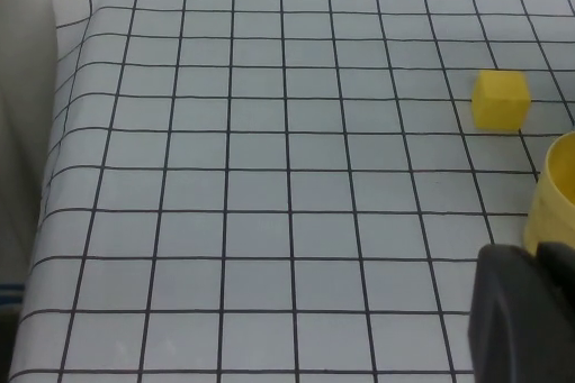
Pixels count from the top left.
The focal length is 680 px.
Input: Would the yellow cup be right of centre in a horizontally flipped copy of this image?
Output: no
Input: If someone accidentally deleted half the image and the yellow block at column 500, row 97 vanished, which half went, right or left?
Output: right
